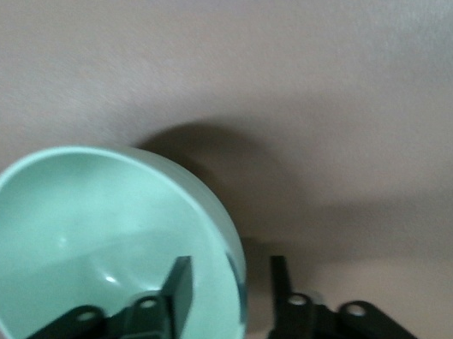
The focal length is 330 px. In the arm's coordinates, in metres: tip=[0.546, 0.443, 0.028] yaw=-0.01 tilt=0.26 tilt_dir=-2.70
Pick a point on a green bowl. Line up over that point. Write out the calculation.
Green bowl: at (84, 224)
Spot straight below the gripper: (246, 240)
Gap right in the image ~ -0.088 m
Gap up in the image ~ 0.013 m
Image right, in the arm's axes = (cos(yaw), sin(yaw)) = (cos(-0.01), sin(-0.01)) = (1.000, -0.010)
Image up, in the arm's axes = (-sin(yaw), cos(yaw)) = (0.010, 1.000)
Move = gap right * image right + gap up * image up = -0.088 * (1.000, -0.010) + 0.013 * (0.010, 1.000) = (-0.088, 0.014) m
Goal = tip + move = (0.546, 0.443) + (-0.088, 0.014) = (0.458, 0.457) m
Length of the move = sqrt((-0.088)**2 + 0.014**2) = 0.089 m
Already lined up (within 0.02 m)? 0.089 >= 0.02, so no
